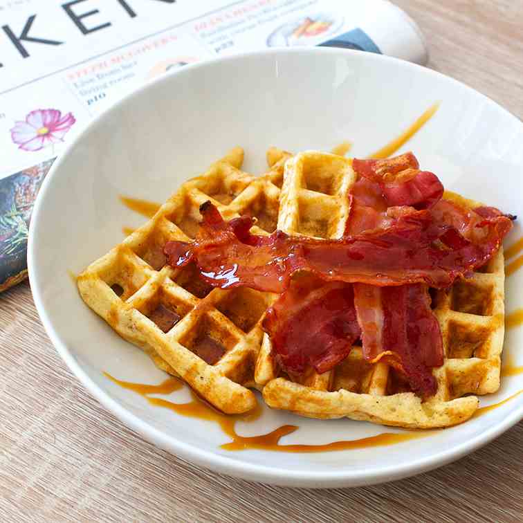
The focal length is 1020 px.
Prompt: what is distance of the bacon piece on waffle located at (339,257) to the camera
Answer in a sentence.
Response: The bacon piece on waffle located at (339,257) has a depth from the camera of 458 mm.

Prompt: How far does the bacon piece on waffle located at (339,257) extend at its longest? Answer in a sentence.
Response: Along its longest axis, the bacon piece on waffle located at (339,257) measures 150 mm.

